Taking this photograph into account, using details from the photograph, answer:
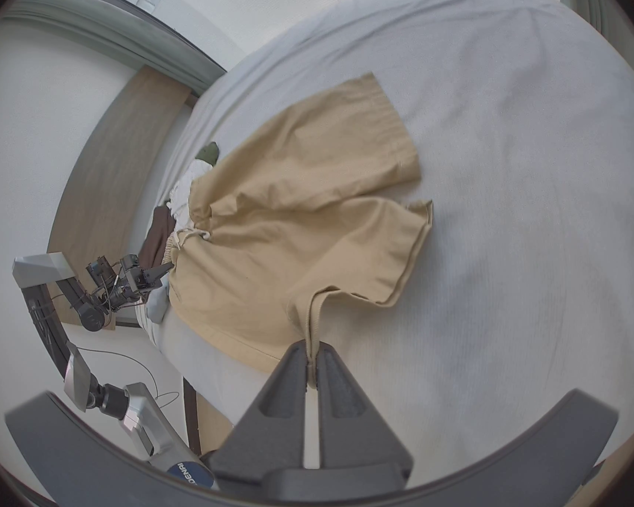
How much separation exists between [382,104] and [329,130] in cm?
8.5

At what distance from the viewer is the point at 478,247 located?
0.452 ft

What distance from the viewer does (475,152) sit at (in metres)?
0.146

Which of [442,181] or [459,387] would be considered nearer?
[459,387]

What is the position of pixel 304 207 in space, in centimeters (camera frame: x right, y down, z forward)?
(-1.4, -5.1, 21.1)

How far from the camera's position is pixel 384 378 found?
161 mm

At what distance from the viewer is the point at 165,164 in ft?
2.742

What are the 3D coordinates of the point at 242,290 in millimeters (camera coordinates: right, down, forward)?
(-101, 51, 248)

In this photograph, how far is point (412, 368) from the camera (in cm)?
15.1

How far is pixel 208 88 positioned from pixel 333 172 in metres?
1.378

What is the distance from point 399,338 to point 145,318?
87.7cm

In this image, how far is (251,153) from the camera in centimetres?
29.8

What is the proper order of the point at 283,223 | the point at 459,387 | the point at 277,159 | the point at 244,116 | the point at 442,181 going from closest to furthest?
the point at 459,387 < the point at 442,181 < the point at 283,223 < the point at 277,159 < the point at 244,116

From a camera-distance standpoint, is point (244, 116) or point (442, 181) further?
point (244, 116)

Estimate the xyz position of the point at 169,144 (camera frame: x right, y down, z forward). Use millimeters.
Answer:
(-869, -635, 844)

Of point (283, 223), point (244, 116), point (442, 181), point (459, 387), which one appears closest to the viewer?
point (459, 387)

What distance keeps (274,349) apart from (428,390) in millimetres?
170

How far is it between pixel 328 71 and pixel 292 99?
0.096 meters

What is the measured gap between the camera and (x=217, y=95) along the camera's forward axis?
2.215ft

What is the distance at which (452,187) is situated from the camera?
15.7cm

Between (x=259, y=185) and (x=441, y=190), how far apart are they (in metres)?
0.221

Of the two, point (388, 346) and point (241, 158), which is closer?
point (388, 346)

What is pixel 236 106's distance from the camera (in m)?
0.481
